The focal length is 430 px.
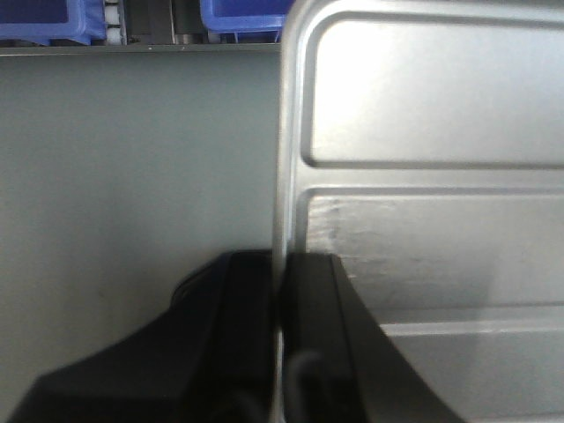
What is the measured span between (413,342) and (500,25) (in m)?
0.10

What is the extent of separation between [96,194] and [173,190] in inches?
6.33

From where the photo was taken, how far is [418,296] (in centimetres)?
14.4

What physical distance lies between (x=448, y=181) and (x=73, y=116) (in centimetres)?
92.4

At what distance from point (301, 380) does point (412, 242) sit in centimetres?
8.2

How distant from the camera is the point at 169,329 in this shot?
0.08 meters

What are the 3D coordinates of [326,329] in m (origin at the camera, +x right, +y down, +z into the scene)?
(0.010, 0.025, 0.080)

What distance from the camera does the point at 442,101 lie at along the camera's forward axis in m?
0.12

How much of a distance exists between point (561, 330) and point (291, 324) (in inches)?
4.38

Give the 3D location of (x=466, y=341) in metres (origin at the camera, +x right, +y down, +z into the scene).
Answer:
(0.067, 0.051, 0.150)

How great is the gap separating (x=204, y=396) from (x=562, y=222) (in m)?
0.12

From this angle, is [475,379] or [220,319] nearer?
[220,319]

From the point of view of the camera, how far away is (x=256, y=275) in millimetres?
101

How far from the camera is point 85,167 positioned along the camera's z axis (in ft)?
3.03

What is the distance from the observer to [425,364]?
0.14 meters

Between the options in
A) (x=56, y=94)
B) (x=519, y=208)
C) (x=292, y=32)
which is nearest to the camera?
(x=292, y=32)

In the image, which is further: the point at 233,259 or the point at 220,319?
the point at 233,259

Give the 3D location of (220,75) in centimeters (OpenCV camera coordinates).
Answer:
(-10.6, -24.6, 91.5)

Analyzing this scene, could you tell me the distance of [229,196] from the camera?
3.106 feet

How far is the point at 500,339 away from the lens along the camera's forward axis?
0.15m

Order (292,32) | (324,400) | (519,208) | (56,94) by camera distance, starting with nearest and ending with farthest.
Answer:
1. (324,400)
2. (292,32)
3. (519,208)
4. (56,94)

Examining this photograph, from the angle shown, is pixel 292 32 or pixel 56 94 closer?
pixel 292 32

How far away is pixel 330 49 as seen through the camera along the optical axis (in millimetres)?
110
